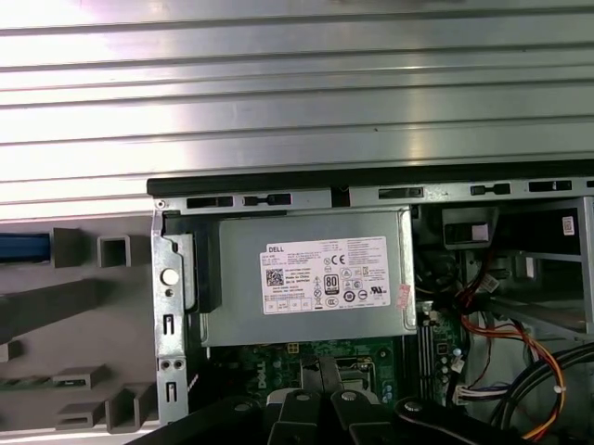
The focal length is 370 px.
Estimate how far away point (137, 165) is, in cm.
38.0
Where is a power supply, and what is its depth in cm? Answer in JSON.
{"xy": [310, 278], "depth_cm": 22.2}
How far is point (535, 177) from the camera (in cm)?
21.7
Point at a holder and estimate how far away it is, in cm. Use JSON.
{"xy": [73, 306], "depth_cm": 33.1}
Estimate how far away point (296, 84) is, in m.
0.387
